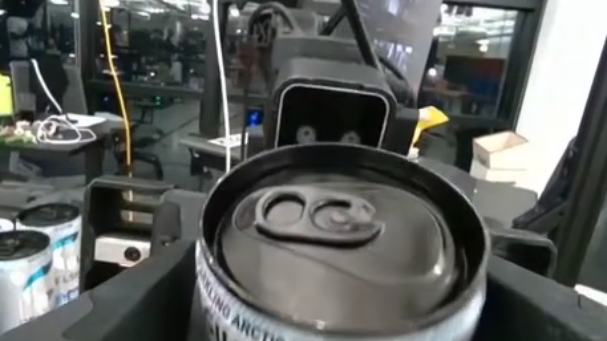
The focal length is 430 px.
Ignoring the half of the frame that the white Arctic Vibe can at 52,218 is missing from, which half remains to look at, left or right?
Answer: left
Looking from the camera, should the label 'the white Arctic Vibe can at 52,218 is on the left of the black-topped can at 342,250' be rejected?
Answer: no
